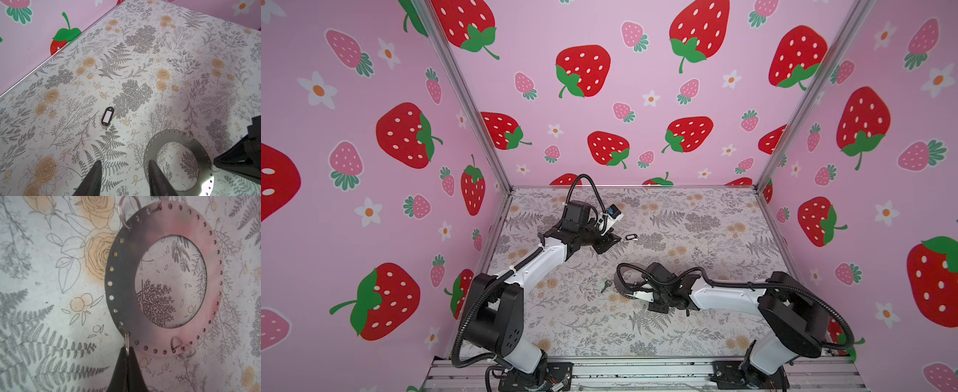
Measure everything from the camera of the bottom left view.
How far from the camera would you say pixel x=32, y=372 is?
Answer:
80 mm
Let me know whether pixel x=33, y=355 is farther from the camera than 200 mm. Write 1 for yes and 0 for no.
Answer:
0
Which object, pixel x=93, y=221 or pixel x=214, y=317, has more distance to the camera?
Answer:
pixel x=214, y=317
